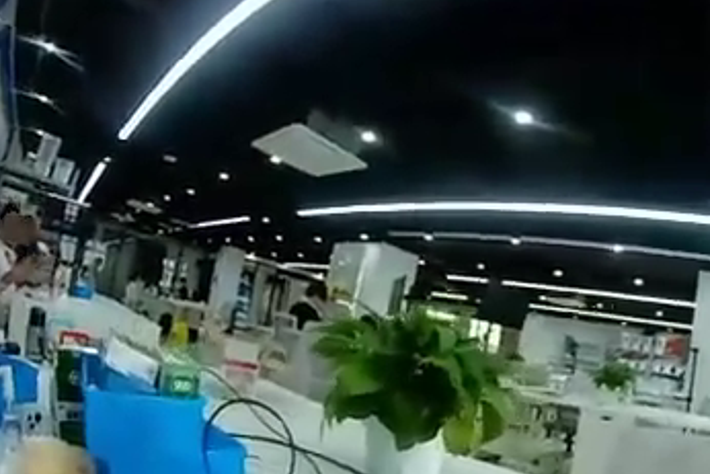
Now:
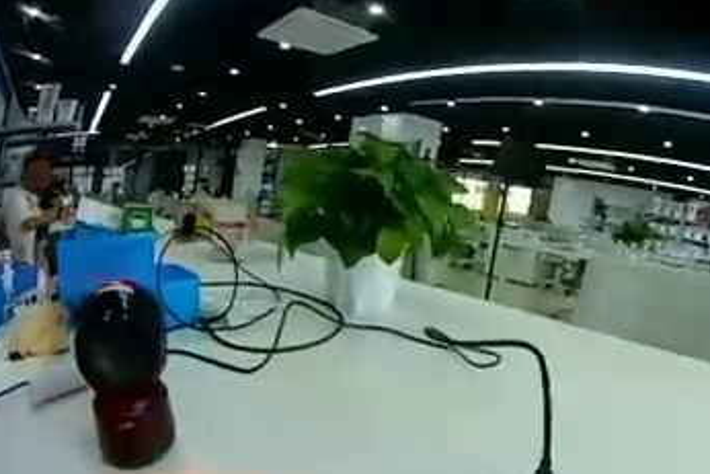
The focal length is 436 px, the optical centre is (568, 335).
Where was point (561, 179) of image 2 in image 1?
[531, 316]
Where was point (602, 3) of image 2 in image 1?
[585, 145]
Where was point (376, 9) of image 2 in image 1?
[368, 136]
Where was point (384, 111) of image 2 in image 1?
[364, 240]
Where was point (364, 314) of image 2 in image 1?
out of view
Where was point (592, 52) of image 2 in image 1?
[571, 193]
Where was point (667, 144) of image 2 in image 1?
[638, 281]
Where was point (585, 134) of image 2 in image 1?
[558, 273]
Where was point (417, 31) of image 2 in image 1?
[405, 164]
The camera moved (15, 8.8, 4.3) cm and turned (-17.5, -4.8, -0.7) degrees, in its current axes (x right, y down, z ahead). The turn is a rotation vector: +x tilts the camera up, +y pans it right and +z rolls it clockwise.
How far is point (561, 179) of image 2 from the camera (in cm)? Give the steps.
Same point in image 1: (531, 316)
Lens distortion: too large to triangulate
Estimated depth ≈ 493.4 cm
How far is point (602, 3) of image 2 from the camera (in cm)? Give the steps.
Same point in image 1: (585, 145)
Lens distortion: too large to triangulate
Estimated depth ≈ 256.3 cm
